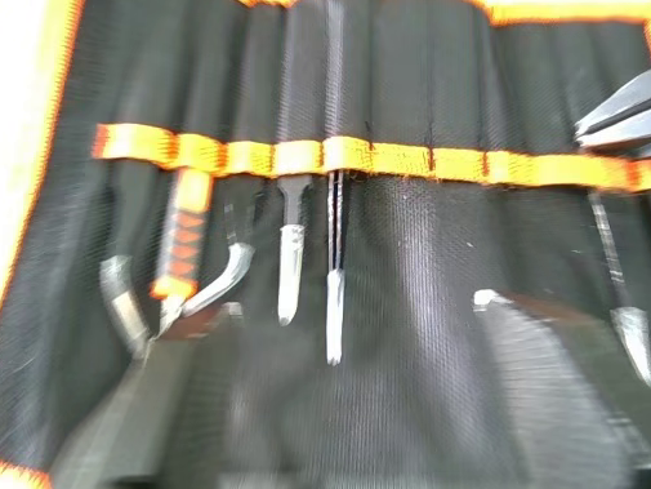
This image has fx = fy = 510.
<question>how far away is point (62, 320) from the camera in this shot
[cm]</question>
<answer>12 cm.</answer>
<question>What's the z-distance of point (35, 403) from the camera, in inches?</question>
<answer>5 in.</answer>
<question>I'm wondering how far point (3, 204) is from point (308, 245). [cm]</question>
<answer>8 cm.</answer>
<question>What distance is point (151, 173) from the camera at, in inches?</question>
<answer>6 in.</answer>
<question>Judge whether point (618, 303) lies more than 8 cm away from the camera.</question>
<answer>Yep.</answer>
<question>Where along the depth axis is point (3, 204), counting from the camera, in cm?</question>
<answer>13 cm.</answer>
